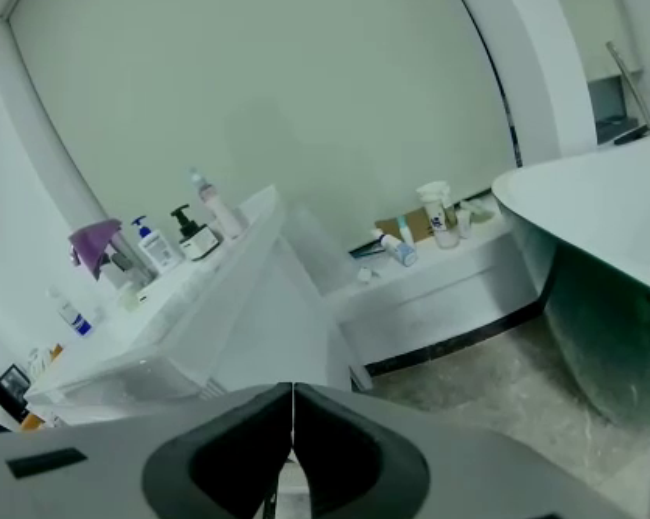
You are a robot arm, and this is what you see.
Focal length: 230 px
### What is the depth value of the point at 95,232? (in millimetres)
490 millimetres

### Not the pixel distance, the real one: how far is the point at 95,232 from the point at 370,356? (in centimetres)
101.6 centimetres

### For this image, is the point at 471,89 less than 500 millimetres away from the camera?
nope

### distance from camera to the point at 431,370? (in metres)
0.838 metres

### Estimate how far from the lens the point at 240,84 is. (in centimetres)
59.8 centimetres

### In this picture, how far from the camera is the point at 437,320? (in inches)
30.6 inches

